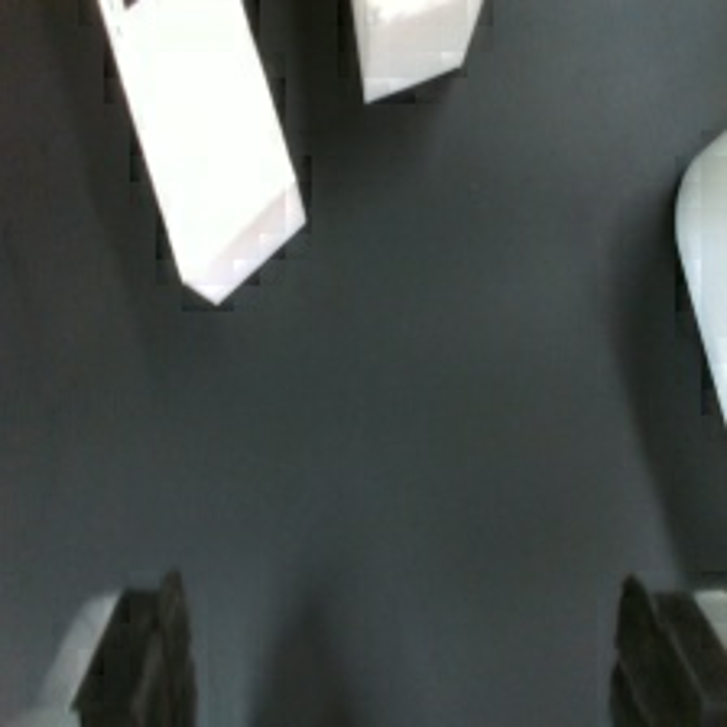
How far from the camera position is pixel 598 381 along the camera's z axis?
6.11 inches

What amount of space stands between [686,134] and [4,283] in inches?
8.15

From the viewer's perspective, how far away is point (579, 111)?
0.516 feet

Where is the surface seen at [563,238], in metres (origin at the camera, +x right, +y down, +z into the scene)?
(0.059, -0.020, 0.156)

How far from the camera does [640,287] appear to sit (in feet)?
0.513

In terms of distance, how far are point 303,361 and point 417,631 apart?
56 millimetres

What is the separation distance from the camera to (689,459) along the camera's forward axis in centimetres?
15.5

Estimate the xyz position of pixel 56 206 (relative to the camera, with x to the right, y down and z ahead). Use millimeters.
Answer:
(-92, -25, 152)

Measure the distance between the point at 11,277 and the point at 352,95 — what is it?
0.346 feet

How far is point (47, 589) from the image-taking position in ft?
0.490

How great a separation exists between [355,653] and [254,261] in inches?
2.79

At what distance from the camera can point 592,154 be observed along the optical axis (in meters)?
0.157

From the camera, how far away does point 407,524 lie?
153 millimetres

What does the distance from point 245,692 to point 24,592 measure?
2.61 inches

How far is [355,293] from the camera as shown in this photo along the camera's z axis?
0.154m

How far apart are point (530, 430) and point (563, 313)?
0.073 ft

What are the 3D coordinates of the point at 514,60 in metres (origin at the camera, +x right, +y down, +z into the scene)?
(0.045, -0.051, 0.157)

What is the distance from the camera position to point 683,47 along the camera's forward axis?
6.26 inches
